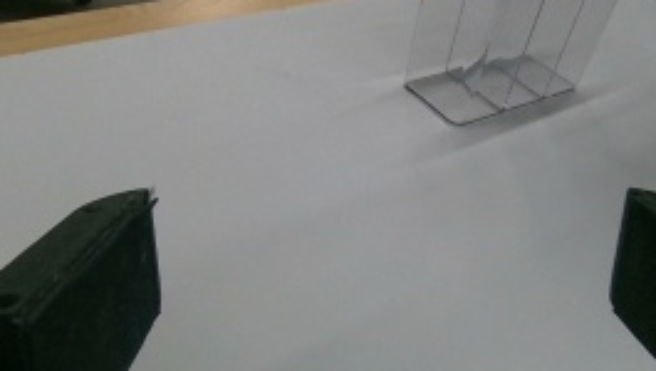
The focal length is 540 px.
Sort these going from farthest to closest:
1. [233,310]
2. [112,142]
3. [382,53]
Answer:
[382,53], [112,142], [233,310]

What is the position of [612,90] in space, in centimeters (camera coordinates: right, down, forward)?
(21.7, -7.2, 40.6)

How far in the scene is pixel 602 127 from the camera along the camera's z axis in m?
0.365

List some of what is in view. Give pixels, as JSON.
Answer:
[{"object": "clear divided holder", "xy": [511, 23]}]

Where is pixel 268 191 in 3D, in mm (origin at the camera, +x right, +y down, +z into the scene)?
(-32, 3, 287)

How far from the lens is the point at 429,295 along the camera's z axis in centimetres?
24.4

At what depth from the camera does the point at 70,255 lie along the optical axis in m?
0.070

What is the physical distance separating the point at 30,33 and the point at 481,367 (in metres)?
0.408

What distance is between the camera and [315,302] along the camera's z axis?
9.28 inches

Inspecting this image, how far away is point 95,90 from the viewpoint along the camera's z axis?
0.342 meters

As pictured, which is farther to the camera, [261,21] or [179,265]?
[261,21]

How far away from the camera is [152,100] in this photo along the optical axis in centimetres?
33.9

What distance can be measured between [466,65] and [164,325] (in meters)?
0.226

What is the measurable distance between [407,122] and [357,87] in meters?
0.048

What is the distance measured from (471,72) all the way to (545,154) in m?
0.070

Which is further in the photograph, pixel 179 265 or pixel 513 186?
pixel 513 186

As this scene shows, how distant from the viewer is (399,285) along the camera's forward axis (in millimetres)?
247

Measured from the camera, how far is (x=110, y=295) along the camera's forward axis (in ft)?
0.251
